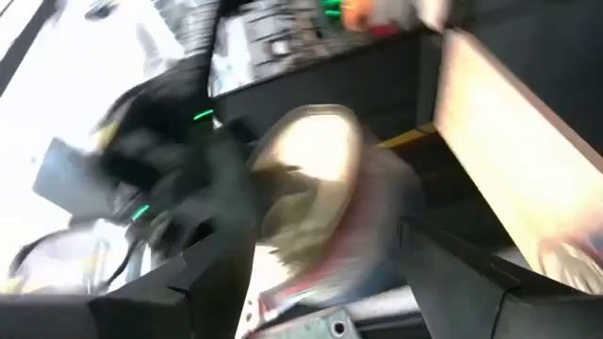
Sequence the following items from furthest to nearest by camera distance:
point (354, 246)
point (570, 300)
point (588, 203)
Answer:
point (588, 203) > point (354, 246) > point (570, 300)

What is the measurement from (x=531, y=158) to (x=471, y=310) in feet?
1.22

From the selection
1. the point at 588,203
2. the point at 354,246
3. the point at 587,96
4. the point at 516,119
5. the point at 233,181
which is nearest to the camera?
the point at 354,246

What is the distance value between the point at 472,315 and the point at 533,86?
2.042 feet

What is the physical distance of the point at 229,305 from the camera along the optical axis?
0.245 feet

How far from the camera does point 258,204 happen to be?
147mm

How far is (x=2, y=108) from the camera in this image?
5.254 ft

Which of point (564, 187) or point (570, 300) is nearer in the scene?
point (570, 300)

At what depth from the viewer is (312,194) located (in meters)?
0.12

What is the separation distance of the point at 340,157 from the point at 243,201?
0.06 metres

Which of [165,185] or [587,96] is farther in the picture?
[587,96]

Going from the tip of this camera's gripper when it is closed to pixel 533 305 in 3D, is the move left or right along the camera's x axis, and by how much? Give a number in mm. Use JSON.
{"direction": "right", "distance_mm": 30}

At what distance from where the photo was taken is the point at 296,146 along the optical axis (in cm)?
13.3

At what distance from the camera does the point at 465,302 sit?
7.2 centimetres

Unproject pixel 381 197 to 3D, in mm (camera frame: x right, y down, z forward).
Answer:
(29, 9, 117)

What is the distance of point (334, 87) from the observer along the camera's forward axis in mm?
1936

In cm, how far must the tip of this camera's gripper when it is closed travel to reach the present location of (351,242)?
1.1

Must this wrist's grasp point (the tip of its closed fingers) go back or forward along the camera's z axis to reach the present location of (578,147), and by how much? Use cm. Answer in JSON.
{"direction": "forward", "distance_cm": 17.8}

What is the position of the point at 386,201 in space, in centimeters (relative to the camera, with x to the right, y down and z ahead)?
(3.2, 1.1, 11.7)

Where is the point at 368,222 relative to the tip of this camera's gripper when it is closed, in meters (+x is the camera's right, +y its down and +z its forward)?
(0.014, -0.001, 0.005)

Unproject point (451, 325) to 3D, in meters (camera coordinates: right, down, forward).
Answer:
(0.038, 0.039, 0.078)

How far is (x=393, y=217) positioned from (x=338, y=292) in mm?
36

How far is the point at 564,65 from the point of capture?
460mm

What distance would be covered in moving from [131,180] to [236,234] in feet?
0.44

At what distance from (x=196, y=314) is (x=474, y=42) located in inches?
18.68

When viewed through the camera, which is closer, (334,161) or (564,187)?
(334,161)

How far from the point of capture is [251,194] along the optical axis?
0.15m
